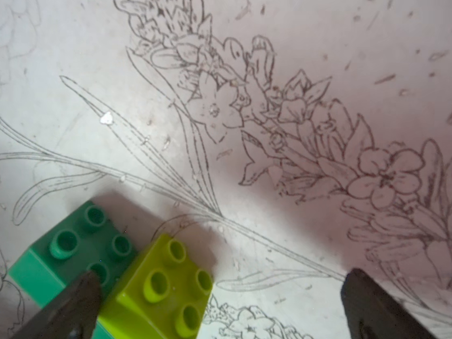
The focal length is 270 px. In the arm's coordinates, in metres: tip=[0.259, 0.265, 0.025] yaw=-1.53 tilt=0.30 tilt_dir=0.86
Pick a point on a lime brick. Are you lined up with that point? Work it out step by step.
Lime brick: at (151, 314)
Spot straight below the gripper: (233, 250)
Error right in the picture ≈ -0.022 m
Error up in the picture ≈ -0.007 m
Picture right, in the arm's axes = (cos(yaw), sin(yaw)) = (cos(-1.53), sin(-1.53)) = (0.041, -0.999)
Picture up, in the arm's axes = (-sin(yaw), cos(yaw)) = (0.999, 0.041)
Move = error right × picture right + error up × picture up = -0.022 × (0.041, -0.999) + (-0.007) × (0.999, 0.041) = (-0.008, 0.022) m
New position = tip + move = (0.259, 0.265) + (-0.008, 0.022) = (0.251, 0.287) m
Distance to move = √((-0.008)² + 0.022²) = 0.023 m
Lined up (within 0.02 m)? 0.023 ≥ 0.02, so no
